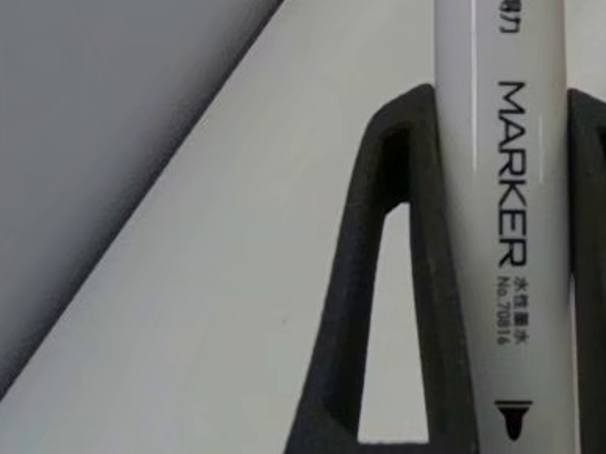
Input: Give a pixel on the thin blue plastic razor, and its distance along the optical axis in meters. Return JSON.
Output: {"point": null, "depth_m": null}
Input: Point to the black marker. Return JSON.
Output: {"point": [503, 66]}
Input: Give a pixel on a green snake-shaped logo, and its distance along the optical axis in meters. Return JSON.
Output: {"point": null, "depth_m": null}
